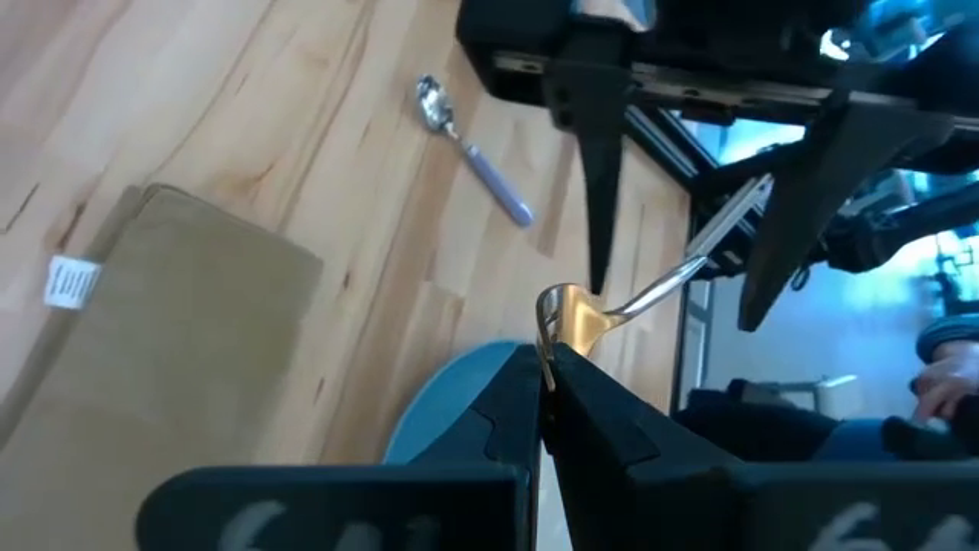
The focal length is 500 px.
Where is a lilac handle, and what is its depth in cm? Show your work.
Position in the image: (500, 190)
Edge pixels: (465, 145), (530, 224)
Apparent size = sqrt((530 - 465)**2 + (224 - 145)**2) = 102 px
Real size ~ 9.6 cm
Depth = focal length * real size / apparent size = 500 * 9.6 / 102 = 47.1 cm
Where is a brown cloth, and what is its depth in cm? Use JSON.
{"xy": [161, 366], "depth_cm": 26.9}
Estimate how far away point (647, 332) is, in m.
0.589
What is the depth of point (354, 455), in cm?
34.3
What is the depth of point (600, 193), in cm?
18.1
